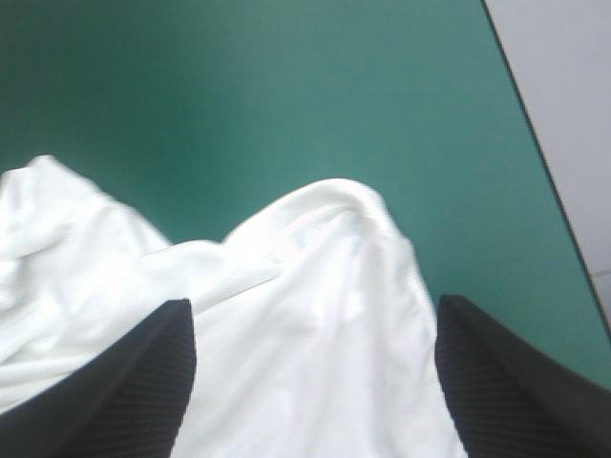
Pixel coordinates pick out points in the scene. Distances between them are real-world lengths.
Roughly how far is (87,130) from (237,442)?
9.21 inches

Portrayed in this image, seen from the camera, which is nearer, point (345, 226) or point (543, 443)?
point (543, 443)

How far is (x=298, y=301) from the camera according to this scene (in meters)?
0.28

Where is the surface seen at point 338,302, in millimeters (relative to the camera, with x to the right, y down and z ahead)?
(20, 56, 274)

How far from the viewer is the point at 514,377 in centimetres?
8.1

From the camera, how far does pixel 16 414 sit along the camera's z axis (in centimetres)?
7.2

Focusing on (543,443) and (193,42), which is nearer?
(543,443)

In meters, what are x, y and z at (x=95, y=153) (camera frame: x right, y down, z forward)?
(-0.148, -0.038, 0.336)

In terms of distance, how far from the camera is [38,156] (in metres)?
0.35

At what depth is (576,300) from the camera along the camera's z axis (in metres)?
0.24

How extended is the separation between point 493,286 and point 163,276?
0.654 feet

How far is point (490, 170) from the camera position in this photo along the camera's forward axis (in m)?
0.26

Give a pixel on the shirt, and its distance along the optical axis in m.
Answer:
[325,287], 0.278 m

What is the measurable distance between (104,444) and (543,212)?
244mm

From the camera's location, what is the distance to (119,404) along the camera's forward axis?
3.13 inches

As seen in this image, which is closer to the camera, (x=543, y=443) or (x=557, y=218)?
(x=543, y=443)

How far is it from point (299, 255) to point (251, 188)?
53 millimetres

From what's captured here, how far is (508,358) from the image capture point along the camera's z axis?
8.7 cm
